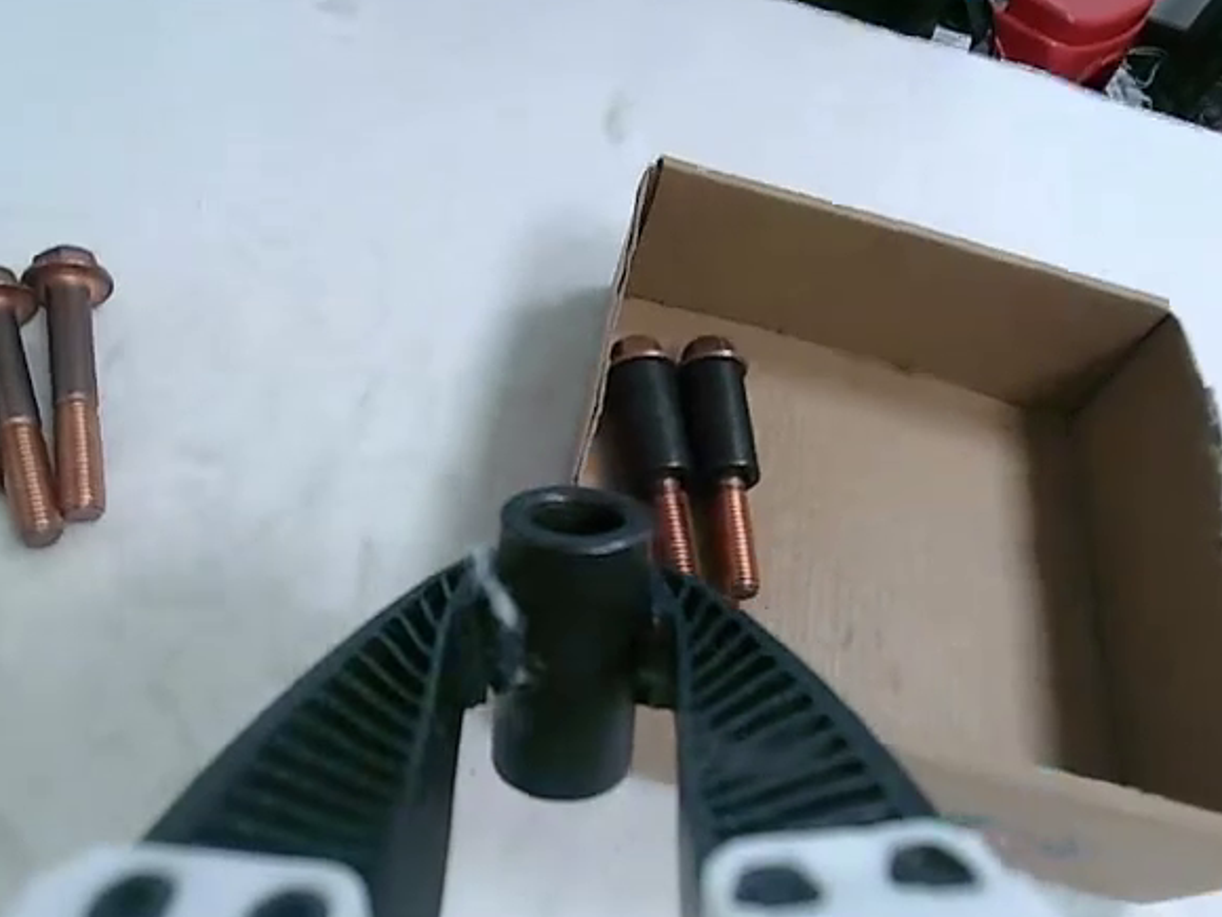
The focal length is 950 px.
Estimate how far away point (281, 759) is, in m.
0.09
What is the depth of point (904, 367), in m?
0.32
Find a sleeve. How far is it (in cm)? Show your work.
Location: (565, 644)
Endpoints: (573, 488), (573, 800)
Apparent span = 800 - 488 = 312 px
Physical span ≈ 4.2 cm
Distance from the camera = focal length * physical span / apparent span = 950 * 4.2 / 312 = 12.8 cm
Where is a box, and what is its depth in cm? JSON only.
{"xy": [915, 304], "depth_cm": 29.4}
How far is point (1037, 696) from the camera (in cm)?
25.8
